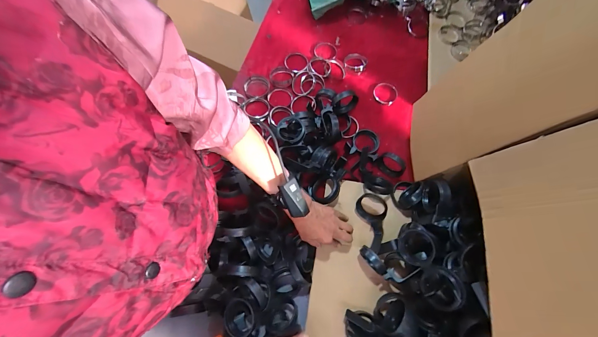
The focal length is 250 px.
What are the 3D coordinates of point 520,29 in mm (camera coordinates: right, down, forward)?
(351, -220, 399)

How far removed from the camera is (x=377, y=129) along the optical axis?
72.1cm

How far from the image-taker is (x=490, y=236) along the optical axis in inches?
15.42

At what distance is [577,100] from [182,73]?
538 mm

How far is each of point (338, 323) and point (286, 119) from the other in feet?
1.62

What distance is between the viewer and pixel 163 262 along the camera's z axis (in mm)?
250

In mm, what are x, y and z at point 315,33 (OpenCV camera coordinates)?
(55, -441, 825)

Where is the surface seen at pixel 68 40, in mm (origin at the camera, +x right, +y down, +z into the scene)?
(-147, -81, 160)

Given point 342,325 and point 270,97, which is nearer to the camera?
point 342,325

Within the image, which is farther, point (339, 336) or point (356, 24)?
point (356, 24)

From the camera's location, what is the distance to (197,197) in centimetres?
30.3

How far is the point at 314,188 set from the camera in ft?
2.06

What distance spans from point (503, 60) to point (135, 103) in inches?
21.58

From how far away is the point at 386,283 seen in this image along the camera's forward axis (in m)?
0.58

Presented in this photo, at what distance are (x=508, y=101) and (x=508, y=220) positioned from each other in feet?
0.72

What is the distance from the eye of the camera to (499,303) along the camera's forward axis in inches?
14.22

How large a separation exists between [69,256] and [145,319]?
141 mm

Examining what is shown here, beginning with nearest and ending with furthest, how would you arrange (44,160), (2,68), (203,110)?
1. (2,68)
2. (44,160)
3. (203,110)

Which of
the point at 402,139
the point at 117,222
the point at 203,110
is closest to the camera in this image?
the point at 117,222

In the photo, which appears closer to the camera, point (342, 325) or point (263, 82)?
point (342, 325)

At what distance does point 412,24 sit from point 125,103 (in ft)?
3.08

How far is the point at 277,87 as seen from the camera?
745 mm

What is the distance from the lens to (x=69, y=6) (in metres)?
0.17
